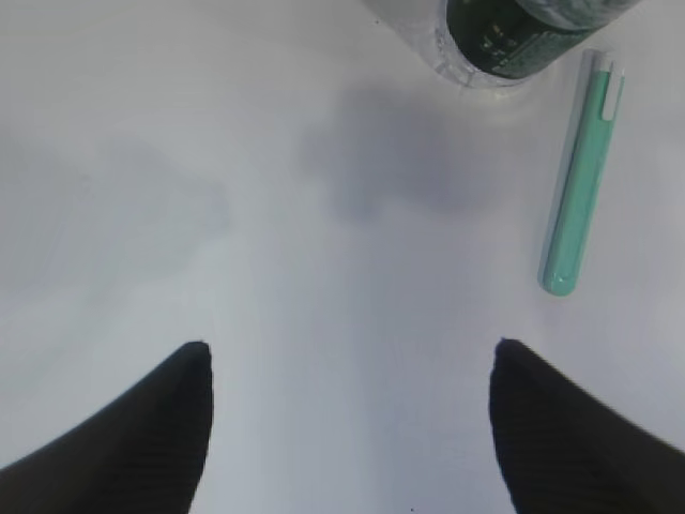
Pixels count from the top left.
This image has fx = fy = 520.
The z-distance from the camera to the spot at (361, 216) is 0.266 metres.
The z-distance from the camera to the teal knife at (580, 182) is 0.270 metres.
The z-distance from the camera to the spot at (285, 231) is 0.262 metres.
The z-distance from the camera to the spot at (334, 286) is 0.265 metres.
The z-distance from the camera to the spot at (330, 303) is 0.265 metres.
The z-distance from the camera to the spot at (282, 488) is 0.262 metres.
